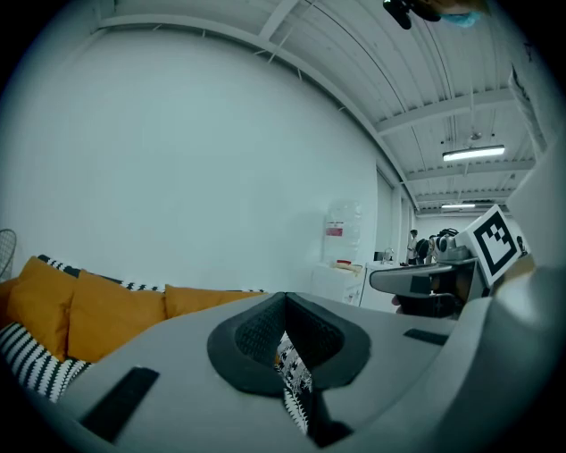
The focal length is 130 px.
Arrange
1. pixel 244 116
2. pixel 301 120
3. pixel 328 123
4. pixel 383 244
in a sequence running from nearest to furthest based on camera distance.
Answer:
pixel 244 116
pixel 301 120
pixel 328 123
pixel 383 244

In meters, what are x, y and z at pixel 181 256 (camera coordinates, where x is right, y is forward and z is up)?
(-0.497, 0.560, -0.151)

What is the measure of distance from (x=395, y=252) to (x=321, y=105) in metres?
3.064

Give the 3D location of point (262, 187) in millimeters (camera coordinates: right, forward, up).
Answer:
(-128, 792, 240)

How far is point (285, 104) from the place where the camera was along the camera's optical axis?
887mm

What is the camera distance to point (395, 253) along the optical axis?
2.409m

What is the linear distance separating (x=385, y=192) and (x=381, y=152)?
84.8 centimetres

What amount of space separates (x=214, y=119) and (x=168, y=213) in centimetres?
60.3

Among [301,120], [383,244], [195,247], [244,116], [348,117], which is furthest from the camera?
[383,244]

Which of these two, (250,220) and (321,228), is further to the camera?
(321,228)

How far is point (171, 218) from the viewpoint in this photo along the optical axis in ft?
1.765

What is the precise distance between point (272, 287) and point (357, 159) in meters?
1.698

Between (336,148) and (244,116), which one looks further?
(336,148)

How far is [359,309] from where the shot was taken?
68 mm

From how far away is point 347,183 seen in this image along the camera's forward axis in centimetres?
128.5

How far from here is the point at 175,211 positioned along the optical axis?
0.547m

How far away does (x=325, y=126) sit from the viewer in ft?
3.743

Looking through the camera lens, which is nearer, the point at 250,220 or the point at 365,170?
the point at 250,220

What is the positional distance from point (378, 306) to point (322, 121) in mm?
2145

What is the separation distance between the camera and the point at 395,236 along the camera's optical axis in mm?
2468

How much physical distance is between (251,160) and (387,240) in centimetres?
300.3

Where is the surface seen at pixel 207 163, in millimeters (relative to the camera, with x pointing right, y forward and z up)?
(-403, 622, 334)

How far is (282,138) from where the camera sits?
87.1 cm
